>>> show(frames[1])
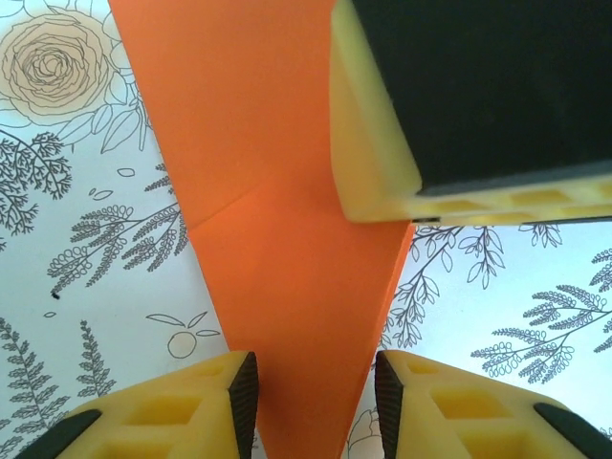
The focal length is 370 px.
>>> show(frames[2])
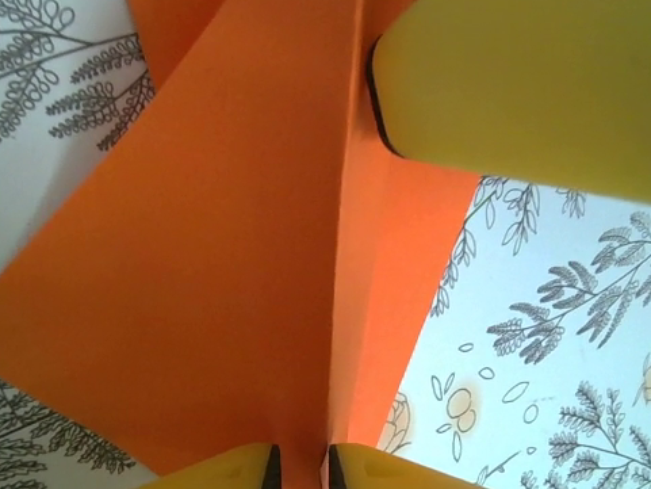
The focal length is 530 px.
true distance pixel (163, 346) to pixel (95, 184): 1 inch
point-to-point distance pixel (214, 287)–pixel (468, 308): 3 inches
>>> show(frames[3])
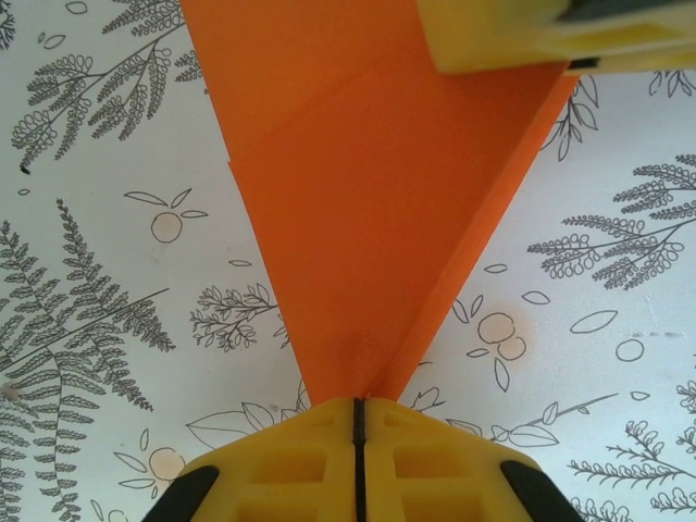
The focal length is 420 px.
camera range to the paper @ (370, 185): 4 inches
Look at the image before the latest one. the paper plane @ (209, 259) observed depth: 3 inches
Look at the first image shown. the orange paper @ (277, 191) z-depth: 5 inches
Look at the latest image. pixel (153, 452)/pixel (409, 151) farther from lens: Pixel (153, 452)
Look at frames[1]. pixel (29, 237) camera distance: 5 inches
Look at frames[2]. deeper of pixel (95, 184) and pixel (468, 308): Pixel (468, 308)
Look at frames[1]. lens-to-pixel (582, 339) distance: 5 inches
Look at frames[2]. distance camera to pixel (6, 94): 3 inches
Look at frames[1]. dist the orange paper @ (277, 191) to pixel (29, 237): 3 inches
